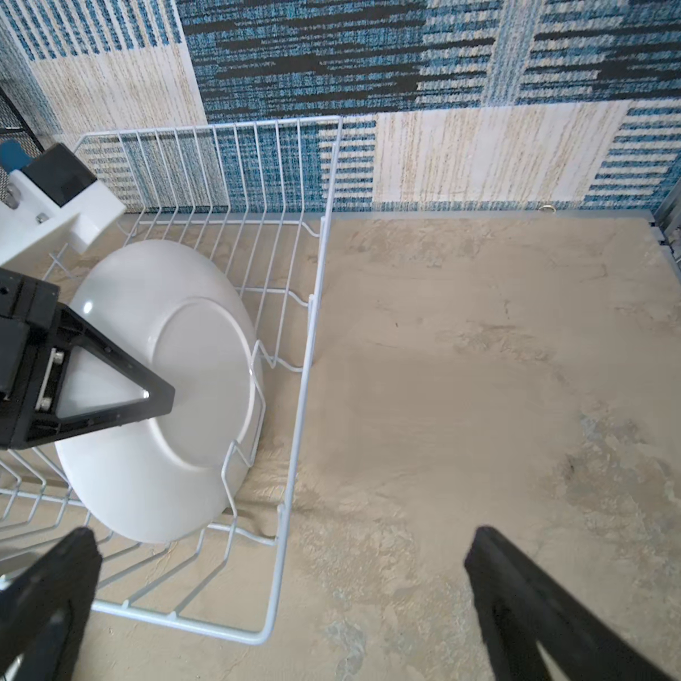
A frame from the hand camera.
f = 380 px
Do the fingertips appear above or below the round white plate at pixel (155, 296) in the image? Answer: The fingertips appear below the round white plate at pixel (155, 296) in the image.
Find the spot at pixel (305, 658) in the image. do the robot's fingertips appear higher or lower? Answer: In the image, the robot's fingertips appear higher than the spot at pixel (305, 658).
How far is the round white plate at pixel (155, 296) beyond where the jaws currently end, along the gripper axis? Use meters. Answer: About 0.177 m.
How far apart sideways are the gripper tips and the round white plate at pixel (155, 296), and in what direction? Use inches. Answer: About 3.2 in to the left, I think.
